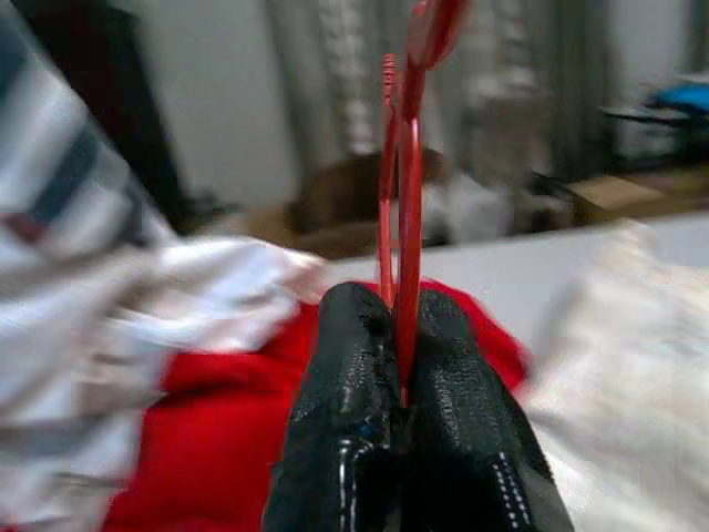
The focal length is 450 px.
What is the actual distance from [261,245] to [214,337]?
2.54 inches

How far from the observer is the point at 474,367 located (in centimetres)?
6.6

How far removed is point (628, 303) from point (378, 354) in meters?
0.279

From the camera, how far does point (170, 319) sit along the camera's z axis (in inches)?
9.13

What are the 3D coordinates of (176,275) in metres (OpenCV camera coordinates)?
(-0.094, 0.007, 0.239)

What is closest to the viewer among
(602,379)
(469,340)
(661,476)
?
(469,340)

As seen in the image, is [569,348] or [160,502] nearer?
[160,502]

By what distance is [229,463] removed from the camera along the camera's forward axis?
7.77 inches

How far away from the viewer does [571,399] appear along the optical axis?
0.232 metres

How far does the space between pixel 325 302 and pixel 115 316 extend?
187 mm

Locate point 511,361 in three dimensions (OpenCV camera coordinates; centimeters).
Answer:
(11.7, 7.3, 33.1)

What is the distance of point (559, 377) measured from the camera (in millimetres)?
252

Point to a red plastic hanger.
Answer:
(406, 166)

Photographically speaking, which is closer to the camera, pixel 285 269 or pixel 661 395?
pixel 661 395

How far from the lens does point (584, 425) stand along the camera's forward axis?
219 mm

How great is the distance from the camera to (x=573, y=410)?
0.227 metres

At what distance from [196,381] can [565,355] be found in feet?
0.698

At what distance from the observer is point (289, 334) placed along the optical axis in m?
0.261
